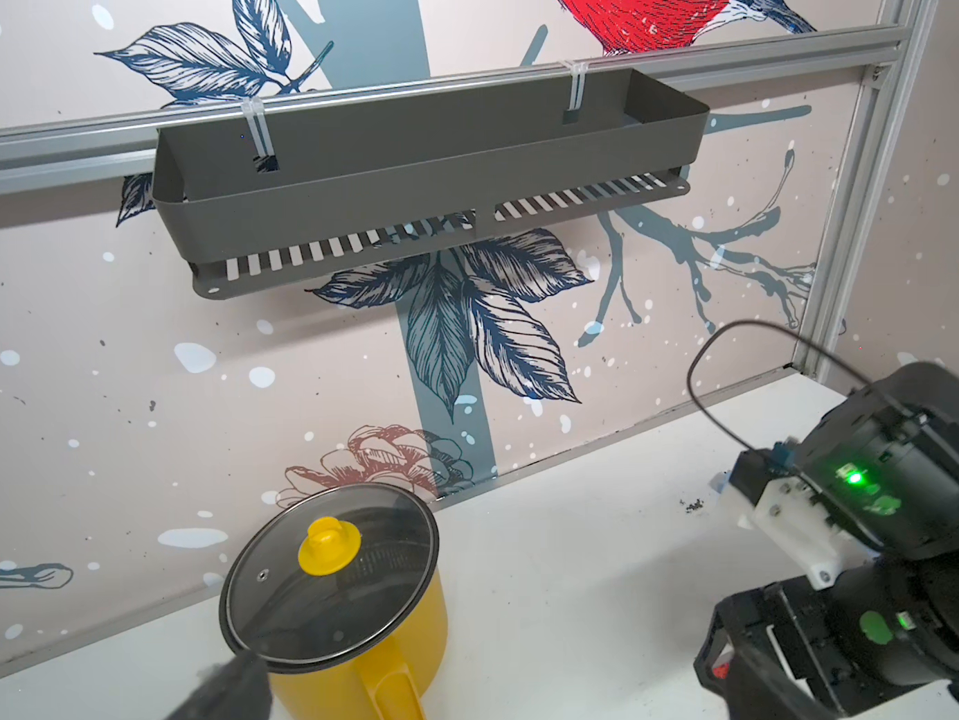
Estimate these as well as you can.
teleop check: sideways distance from claw to the yellow pot seen at (332, 601)? Report lengths in centimeters. Answer in a sentence.
Relative to the jaws, the side-to-side position of the yellow pot seen at (332, 601) is 11.8 cm left.
how far do the fingers have to go forward to get to the yellow pot seen at (332, 601)
Report lengths in centimeters. Answer in a sentence.
Only counting the approach direction, the yellow pot seen at (332, 601) is forward of the fingertip plane by 18.3 cm.
